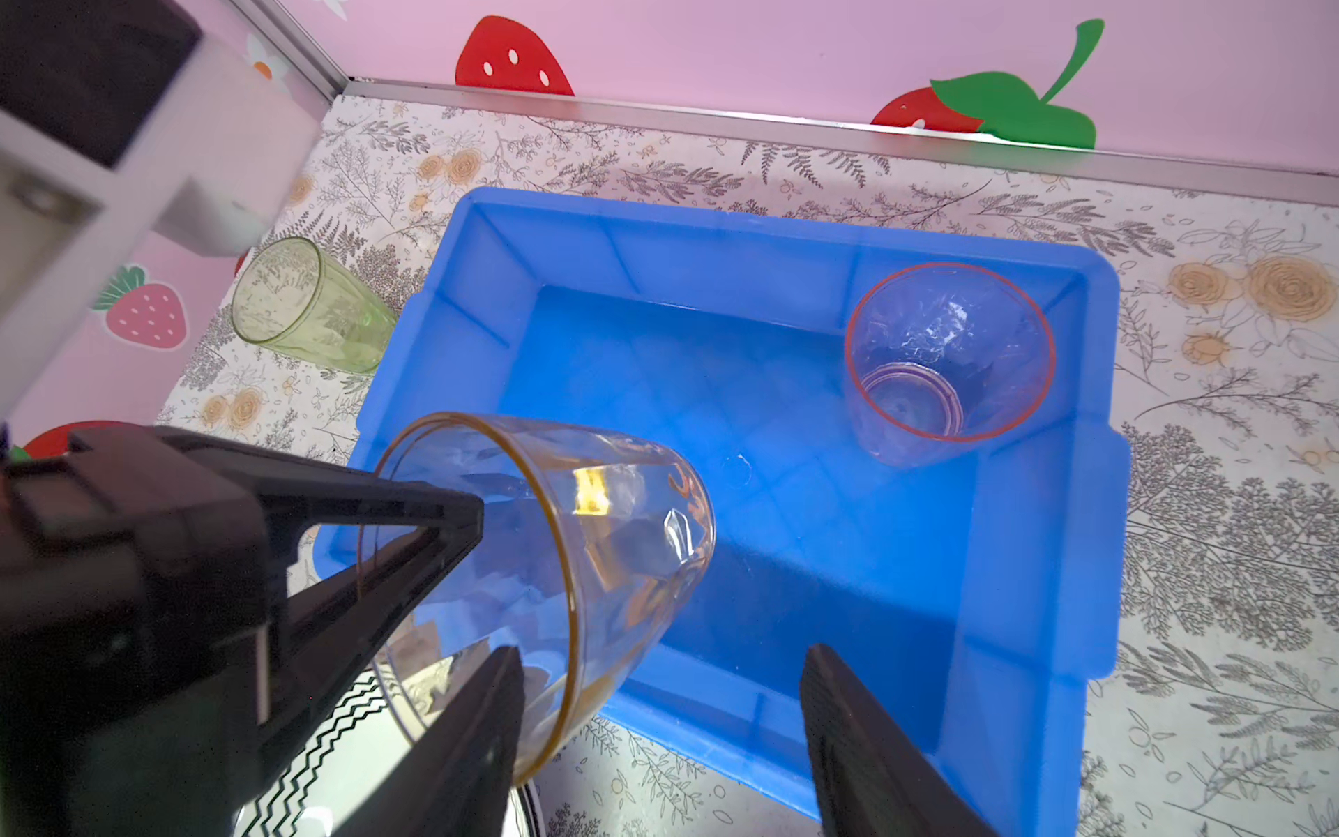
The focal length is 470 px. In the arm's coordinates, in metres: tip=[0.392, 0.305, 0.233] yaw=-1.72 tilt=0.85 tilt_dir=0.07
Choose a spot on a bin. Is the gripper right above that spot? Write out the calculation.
Bin: at (1029, 579)
Where the gripper would land: (743, 621)
Gap right in the image ≈ 0.128 m
Gap up in the image ≈ 0.018 m
Image right, in the arm's axes = (cos(yaw), sin(yaw)) = (cos(-1.72), sin(-1.72)) = (-0.149, -0.989)
Image up, in the arm's axes = (-sin(yaw), cos(yaw)) = (0.989, -0.149)
Move = gap right · image right + gap up · image up = 0.128 · (-0.149, -0.989) + 0.018 · (0.989, -0.149) = (-0.001, -0.129) m
Goal = tip + move = (0.392, 0.305) + (-0.001, -0.129) = (0.391, 0.176) m
Distance to move = √((-0.001)² + (-0.129)²) = 0.129 m
Lined up (within 0.02 m)? 0.129 ≥ 0.02, so no
